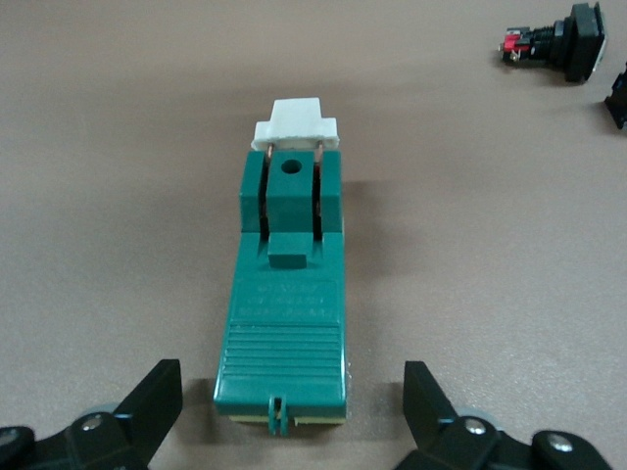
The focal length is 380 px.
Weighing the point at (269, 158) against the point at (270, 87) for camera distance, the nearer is the point at (269, 158).
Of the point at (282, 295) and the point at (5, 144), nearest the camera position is the point at (282, 295).
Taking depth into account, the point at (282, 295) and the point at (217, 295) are 1.9in apart.
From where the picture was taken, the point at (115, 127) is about 10.1in away.
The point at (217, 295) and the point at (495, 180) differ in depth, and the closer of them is the point at (217, 295).
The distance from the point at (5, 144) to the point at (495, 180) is 12.3in.
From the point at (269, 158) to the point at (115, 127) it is 6.0in.
